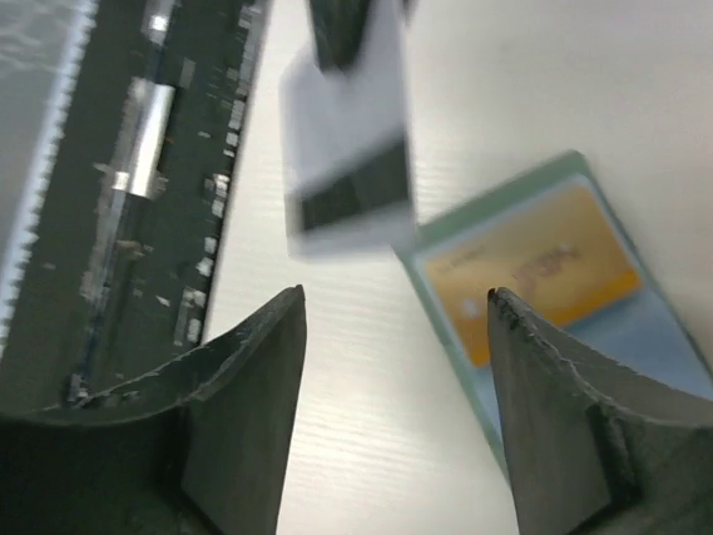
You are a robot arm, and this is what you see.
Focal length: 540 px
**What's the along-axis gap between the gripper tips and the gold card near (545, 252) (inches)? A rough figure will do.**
Around 3 in forward.

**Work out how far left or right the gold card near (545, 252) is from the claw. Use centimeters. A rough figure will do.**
From here, 7 cm right.

